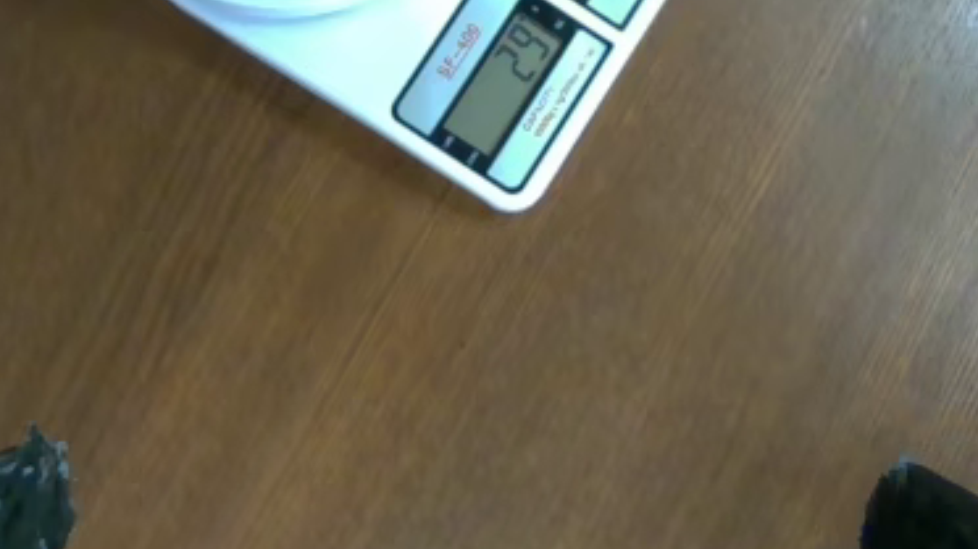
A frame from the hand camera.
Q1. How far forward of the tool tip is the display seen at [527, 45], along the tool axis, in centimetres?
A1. 23.7 cm

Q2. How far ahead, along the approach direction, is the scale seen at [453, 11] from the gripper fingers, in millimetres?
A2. 241 mm

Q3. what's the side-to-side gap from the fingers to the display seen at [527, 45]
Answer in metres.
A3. 0.017 m right

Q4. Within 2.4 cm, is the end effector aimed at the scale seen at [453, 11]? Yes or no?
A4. yes

